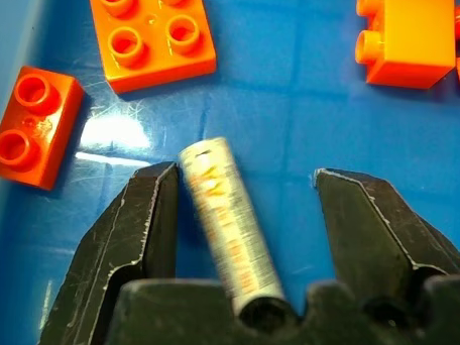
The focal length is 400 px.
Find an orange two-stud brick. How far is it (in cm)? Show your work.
Location: (32, 126)
Opposite edges: (18, 181), (54, 72)
Size in pixels = √((54 − 18)² + (181 − 72)²) = 115 px
True size ≈ 3.0 cm
Distance from the camera = focal length × true size ÷ size in pixels = 400 × 3.0 ÷ 115 = 10.4 cm
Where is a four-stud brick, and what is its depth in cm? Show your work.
Location: (151, 26)
Opposite edges: (98, 39), (206, 15)
Size in pixels = √((206 − 98)² + (39 − 15)²) = 111 px
True size ≈ 3.1 cm
Distance from the camera = focal length × true size ÷ size in pixels = 400 × 3.1 ÷ 111 = 11.2 cm
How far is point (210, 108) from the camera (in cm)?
11.7
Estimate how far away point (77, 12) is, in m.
0.121
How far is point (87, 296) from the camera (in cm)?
6.1
